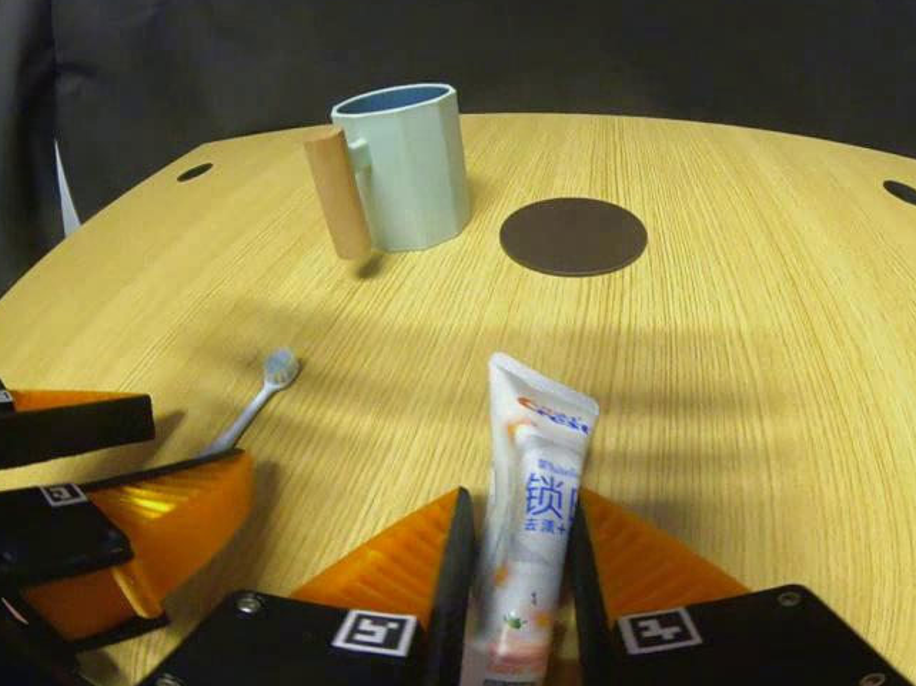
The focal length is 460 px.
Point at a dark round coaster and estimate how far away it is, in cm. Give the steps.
Location: (568, 234)
Edge pixels: (501, 237), (647, 237)
Size in the image = 647 - 501 = 146 px
True size: about 8.5 cm
Distance from the camera = focal length * true size / size in the image = 460 * 8.5 / 146 = 26.8 cm
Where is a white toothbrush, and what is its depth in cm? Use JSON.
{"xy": [283, 362], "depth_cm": 19.0}
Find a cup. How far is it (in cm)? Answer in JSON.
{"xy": [384, 156], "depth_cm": 21.7}
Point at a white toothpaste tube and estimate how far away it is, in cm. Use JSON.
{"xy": [542, 415], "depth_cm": 15.0}
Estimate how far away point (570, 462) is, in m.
0.14
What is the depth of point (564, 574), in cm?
11.1
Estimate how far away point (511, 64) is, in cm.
42.4
